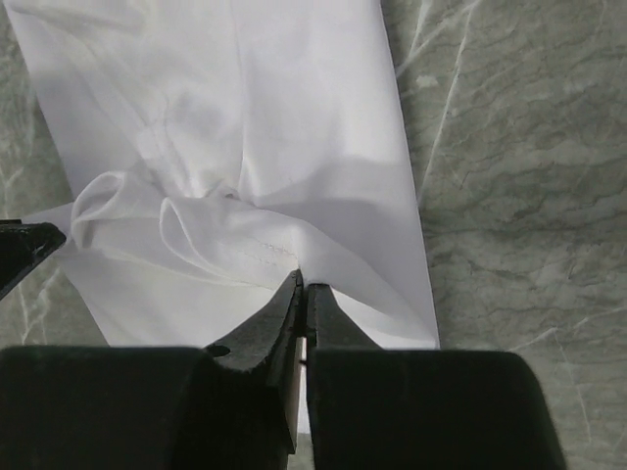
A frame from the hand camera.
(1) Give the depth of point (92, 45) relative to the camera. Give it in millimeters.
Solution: Roughly 220 millimeters.
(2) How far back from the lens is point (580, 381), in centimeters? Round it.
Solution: Roughly 19 centimeters.
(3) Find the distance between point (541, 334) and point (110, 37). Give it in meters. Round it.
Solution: Roughly 0.28 meters.
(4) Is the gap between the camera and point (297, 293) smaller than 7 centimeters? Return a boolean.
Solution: False
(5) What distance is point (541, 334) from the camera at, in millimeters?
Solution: Roughly 190 millimeters.
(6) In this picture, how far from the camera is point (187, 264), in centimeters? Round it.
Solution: Roughly 22 centimeters.
